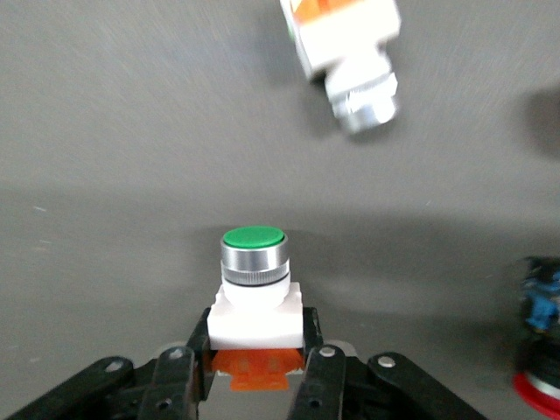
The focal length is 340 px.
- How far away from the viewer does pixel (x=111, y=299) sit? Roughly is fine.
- Approx. 18 cm
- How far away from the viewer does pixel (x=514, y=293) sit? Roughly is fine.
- Approx. 18 cm
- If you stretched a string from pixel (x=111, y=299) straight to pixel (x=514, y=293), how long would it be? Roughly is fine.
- Approx. 22 cm
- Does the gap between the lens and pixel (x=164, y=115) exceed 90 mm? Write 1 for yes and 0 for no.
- 1
